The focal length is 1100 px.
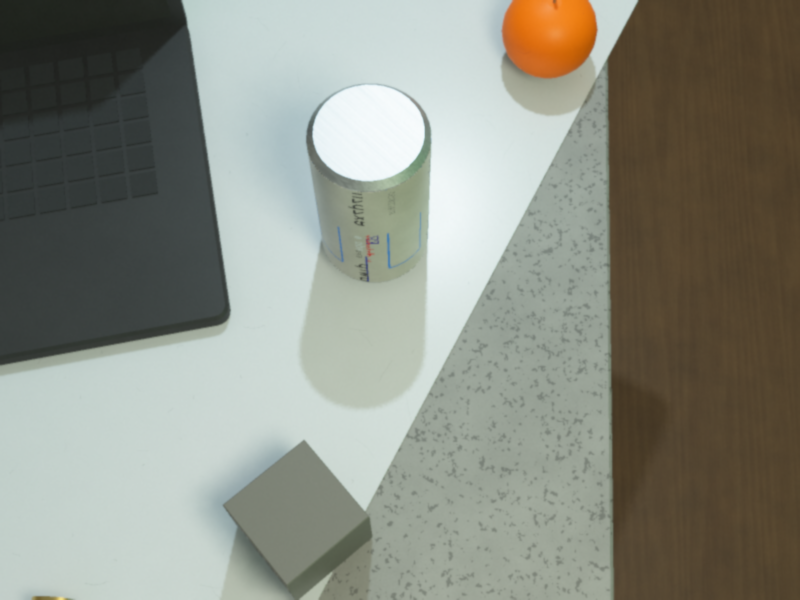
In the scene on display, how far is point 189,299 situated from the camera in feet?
2.146

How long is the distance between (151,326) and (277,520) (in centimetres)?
15.6

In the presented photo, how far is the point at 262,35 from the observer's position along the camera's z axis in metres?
0.744

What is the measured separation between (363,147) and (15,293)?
0.241 m

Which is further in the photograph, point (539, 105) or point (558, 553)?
point (539, 105)

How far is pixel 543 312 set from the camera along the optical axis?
2.177 feet

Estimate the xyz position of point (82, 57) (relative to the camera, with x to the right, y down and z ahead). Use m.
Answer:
(-0.210, -0.160, 0.724)

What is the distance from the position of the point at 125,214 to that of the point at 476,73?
9.73 inches

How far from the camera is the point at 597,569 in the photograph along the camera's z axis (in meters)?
0.603

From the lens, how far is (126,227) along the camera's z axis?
0.673 metres

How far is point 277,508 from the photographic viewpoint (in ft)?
1.843

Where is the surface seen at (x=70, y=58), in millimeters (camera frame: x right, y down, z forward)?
(-217, -159, 723)

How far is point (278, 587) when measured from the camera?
1.964ft

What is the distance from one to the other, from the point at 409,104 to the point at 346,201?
0.061 metres

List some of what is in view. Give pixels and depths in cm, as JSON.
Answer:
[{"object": "can", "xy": [371, 180], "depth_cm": 55.9}]

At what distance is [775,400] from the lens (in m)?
1.299

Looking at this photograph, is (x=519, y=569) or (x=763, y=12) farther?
(x=763, y=12)

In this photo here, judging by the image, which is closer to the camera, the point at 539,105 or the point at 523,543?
the point at 523,543
